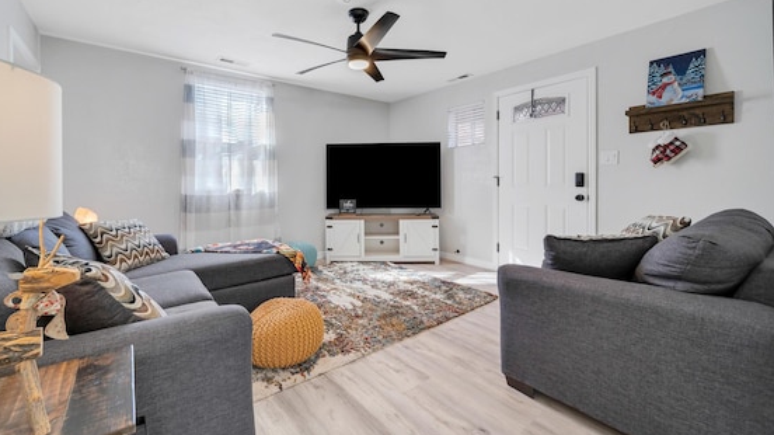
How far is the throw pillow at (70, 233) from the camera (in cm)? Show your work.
Edge pixels: (57, 217), (94, 260)
Physical size ≈ 35.9 cm
Apparent size = √((94 − 57)² + (260 − 217)²) = 57 px
Focal length ≈ 340 px
Depth = focal length × physical size ÷ apparent size = 340 × 35.9 ÷ 57 = 214.1 cm
